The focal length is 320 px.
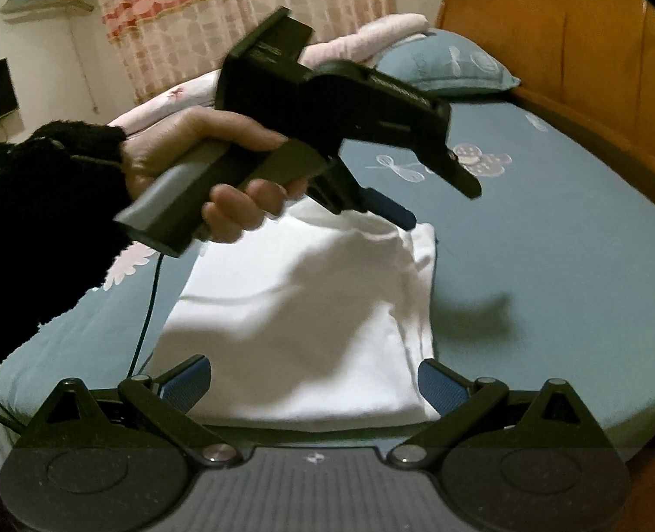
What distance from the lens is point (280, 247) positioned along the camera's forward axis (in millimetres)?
322

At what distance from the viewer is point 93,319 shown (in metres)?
0.294

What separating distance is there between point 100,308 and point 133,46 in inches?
112.56

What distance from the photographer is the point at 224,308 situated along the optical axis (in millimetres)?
270

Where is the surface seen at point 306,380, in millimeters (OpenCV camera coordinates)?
(-13, 74, 199)

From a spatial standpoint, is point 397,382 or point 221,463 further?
point 397,382

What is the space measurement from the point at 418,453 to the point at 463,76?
0.921 m

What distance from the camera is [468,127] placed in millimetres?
569

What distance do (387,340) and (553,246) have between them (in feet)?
0.678

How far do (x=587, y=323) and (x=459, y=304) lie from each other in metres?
0.115

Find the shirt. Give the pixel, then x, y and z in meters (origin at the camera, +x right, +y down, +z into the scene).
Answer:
[301,317], at (-0.020, 0.039, 0.244)

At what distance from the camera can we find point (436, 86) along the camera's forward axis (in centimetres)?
72.7

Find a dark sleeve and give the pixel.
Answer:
(45, 230)

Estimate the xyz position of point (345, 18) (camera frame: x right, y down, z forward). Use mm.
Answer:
(152, -1870, 1883)

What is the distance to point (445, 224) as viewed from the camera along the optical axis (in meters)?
0.326

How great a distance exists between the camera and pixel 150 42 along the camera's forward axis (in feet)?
6.175

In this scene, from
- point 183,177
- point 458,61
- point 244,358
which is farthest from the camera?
point 458,61

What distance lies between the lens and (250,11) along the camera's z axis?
181.0cm

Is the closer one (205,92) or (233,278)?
(233,278)
